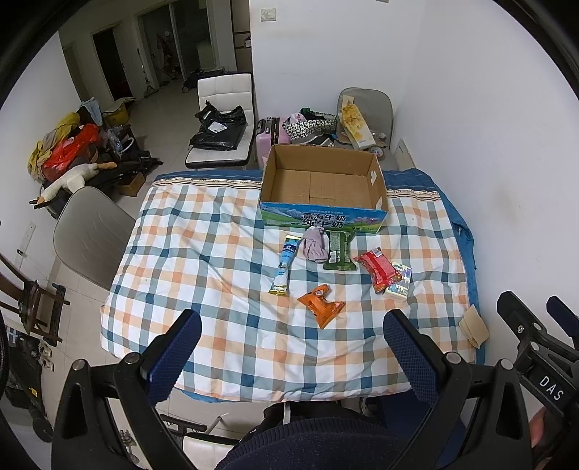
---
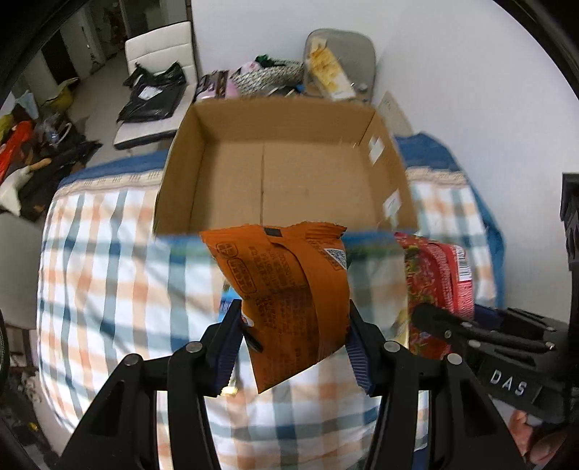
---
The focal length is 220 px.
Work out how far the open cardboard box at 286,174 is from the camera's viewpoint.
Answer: approximately 0.388 meters
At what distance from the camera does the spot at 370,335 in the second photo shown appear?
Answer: approximately 0.084 meters
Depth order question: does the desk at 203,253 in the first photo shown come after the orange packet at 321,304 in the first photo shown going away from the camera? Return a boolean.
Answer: true
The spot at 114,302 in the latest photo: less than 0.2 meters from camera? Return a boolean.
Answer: false
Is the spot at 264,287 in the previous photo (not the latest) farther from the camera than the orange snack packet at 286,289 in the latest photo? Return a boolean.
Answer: true
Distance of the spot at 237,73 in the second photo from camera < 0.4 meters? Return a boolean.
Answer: false
